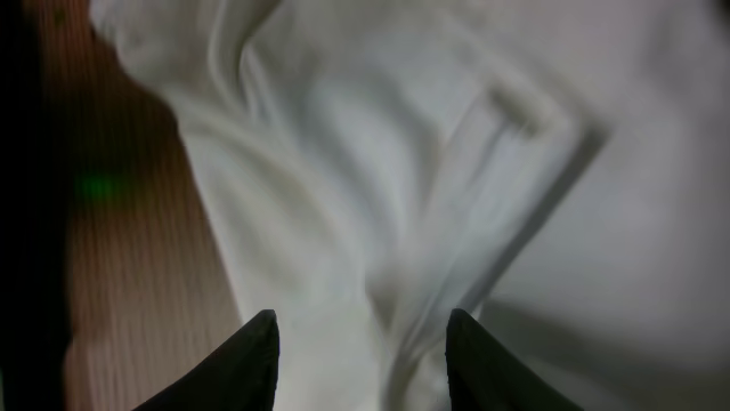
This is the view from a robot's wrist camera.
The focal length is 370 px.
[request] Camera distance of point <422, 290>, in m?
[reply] The camera is 0.123 meters from point <422, 290>.
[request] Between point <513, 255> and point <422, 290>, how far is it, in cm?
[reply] It comes to 3.1 centimeters.
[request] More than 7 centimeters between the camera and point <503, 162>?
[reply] yes
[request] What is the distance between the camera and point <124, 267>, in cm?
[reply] About 17.4 centimeters from the camera.
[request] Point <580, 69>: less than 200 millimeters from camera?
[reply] yes
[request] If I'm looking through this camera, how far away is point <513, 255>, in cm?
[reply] Depth: 11.6 centimeters.
